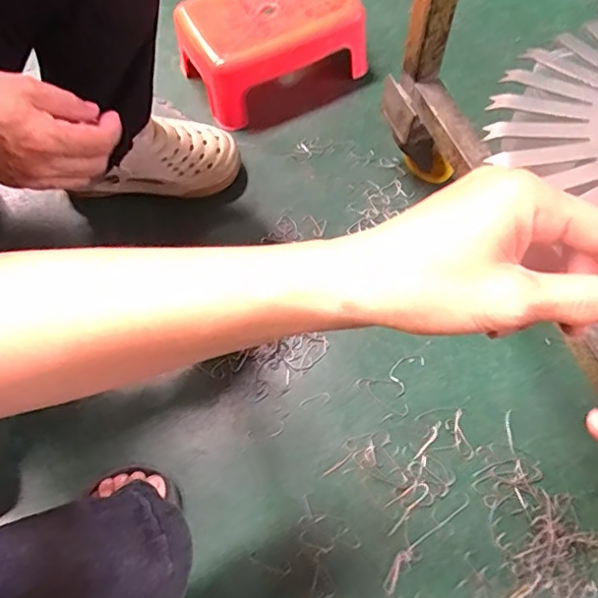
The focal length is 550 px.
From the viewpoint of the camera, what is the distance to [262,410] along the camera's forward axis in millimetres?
608

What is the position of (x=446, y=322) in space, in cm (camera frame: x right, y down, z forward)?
(5.5, 0.9, 20.5)

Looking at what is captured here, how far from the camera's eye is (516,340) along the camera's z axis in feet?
2.10

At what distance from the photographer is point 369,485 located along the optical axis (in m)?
0.57

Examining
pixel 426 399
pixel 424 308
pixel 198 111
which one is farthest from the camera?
pixel 198 111

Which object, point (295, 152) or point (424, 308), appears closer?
point (424, 308)

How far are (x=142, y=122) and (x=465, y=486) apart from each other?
529 millimetres

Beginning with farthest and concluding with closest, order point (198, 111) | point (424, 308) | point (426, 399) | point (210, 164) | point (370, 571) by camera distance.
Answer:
point (198, 111)
point (210, 164)
point (426, 399)
point (370, 571)
point (424, 308)

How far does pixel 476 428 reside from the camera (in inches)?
23.56

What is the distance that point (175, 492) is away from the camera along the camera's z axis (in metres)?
0.56

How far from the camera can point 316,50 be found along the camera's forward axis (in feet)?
2.38

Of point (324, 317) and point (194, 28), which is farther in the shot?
point (194, 28)

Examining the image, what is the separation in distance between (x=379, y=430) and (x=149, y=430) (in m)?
0.25

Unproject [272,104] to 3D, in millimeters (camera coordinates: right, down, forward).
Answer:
(-39, -294, 815)

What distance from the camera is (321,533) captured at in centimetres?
55.9

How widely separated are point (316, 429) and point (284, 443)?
3.7 cm

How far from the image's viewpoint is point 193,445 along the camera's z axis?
592 mm

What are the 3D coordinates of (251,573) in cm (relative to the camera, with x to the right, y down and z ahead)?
(-4.7, 26.9, 54.6)

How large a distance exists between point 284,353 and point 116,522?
0.999 feet

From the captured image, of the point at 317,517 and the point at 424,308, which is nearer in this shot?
the point at 424,308

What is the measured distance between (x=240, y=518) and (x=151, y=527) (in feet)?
0.69

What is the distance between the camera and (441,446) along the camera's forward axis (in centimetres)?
59.0

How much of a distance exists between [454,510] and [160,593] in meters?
0.32
